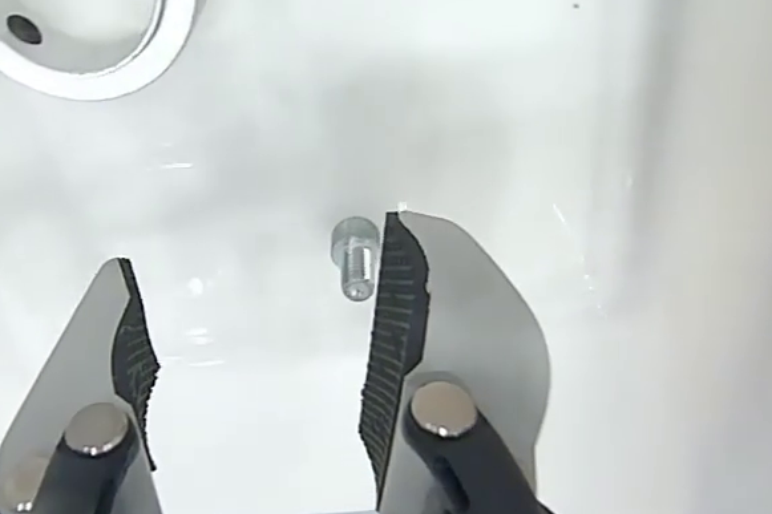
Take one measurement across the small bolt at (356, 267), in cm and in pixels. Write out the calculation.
Actual size ≈ 2.1 cm
Opposite edges: (356, 217), (356, 302)
Size in pixels = 302 − 217 = 85 px
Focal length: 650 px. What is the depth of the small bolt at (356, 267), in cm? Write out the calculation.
Depth = focal length × actual size ÷ size in pixels = 650 × 2.1 ÷ 85 = 16.1 cm
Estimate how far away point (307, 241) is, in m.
0.167
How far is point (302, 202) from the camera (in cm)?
15.9
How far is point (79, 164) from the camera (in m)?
0.154
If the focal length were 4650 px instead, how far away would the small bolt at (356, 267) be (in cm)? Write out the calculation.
Depth = focal length × actual size ÷ size in pixels = 4650 × 2.1 ÷ 85 = 114.9 cm
